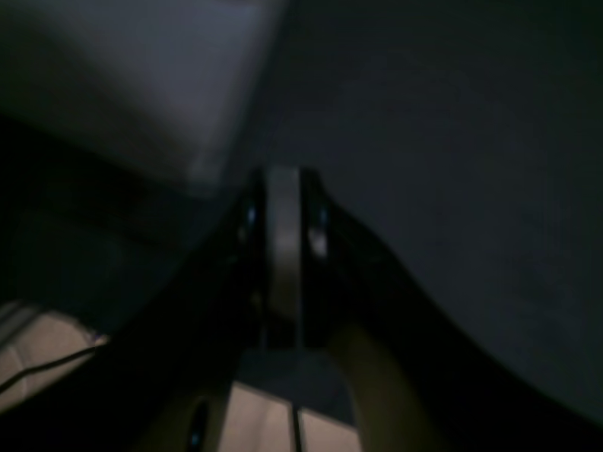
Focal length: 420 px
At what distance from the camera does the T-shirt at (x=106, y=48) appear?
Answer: The depth is 0.157 m.
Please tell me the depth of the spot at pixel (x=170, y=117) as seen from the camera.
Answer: 0.166 m.
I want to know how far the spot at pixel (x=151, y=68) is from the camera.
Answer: Looks like 0.161 m.
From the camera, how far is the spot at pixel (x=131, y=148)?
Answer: About 0.168 m from the camera.
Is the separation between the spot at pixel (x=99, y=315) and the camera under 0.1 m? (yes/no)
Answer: no
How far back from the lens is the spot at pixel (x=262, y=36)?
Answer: Around 0.162 m.
